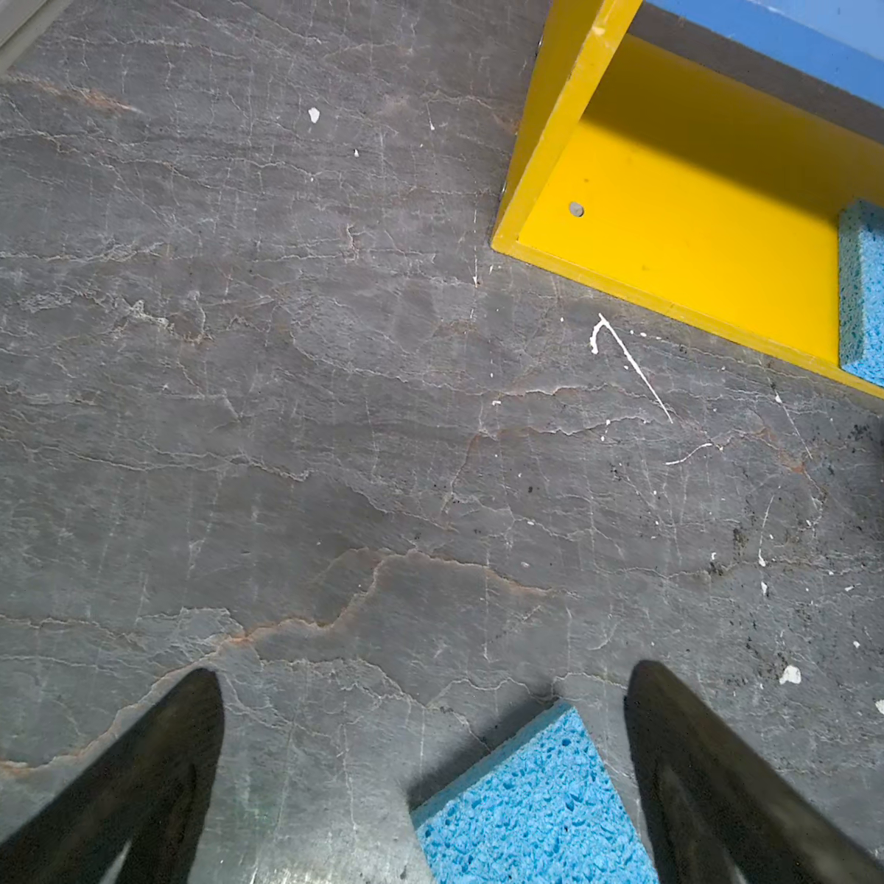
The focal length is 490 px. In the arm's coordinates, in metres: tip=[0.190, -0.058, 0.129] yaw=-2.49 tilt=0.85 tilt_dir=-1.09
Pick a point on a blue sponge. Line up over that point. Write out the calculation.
Blue sponge: pixel (528, 821)
Going straight down, the gripper lands at: (364, 661)
Error right in the picture ≈ 0.064 m
Error up in the picture ≈ -0.053 m
Picture right, in the arm's axes = (cos(yaw), sin(yaw)) = (cos(-2.49), sin(-2.49)) = (-0.795, -0.606)
Picture up, in the arm's axes = (-sin(yaw), cos(yaw)) = (0.606, -0.795)
Move = error right * picture right + error up * picture up = 0.064 * (-0.795, -0.606) + (-0.053) * (0.606, -0.795) = (-0.083, 0.003) m
New position = tip + move = (0.190, -0.058) + (-0.083, 0.003) = (0.107, -0.055) m
Distance to move = sqrt((-0.083)^2 + 0.003^2) = 0.083 m
Lined up already (within 0.02 m)? 0.083 >= 0.02, so no
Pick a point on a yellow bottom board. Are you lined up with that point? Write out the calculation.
Yellow bottom board: pixel (710, 179)
Going straight down, the gripper lands at: (364, 661)
Error right in the picture ≈ 0.209 m
Error up in the picture ≈ 0.264 m
Picture right, in the arm's axes = (cos(yaw), sin(yaw)) = (cos(-2.49), sin(-2.49)) = (-0.795, -0.606)
Picture up, in the arm's axes = (-sin(yaw), cos(yaw)) = (0.606, -0.795)
Move = error right * picture right + error up * picture up = 0.209 * (-0.795, -0.606) + 0.264 * (0.606, -0.795) = (-0.006, -0.337) m
New position = tip + move = (0.190, -0.058) + (-0.006, -0.337) = (0.184, -0.395) m
Distance to move = sqrt((-0.006)^2 + (-0.337)^2) = 0.337 m
Lined up (within 0.02 m)? 0.337 >= 0.02, so no
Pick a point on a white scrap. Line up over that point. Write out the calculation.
White scrap: pixel (602, 323)
Going straight down, the gripper lands at: (364, 661)
Error right in the picture ≈ 0.128 m
Error up in the picture ≈ 0.164 m
Picture right, in the arm's axes = (cos(yaw), sin(yaw)) = (cos(-2.49), sin(-2.49)) = (-0.795, -0.606)
Picture up, in the arm's axes = (-sin(yaw), cos(yaw)) = (0.606, -0.795)
Move = error right * picture right + error up * picture up = 0.128 * (-0.795, -0.606) + 0.164 * (0.606, -0.795) = (-0.002, -0.208) m
New position = tip + move = (0.190, -0.058) + (-0.002, -0.208) = (0.188, -0.266) m
Distance to move = sqrt((-0.002)^2 + (-0.208)^2) = 0.208 m
Lined up already (within 0.02 m)? 0.208 >= 0.02, so no
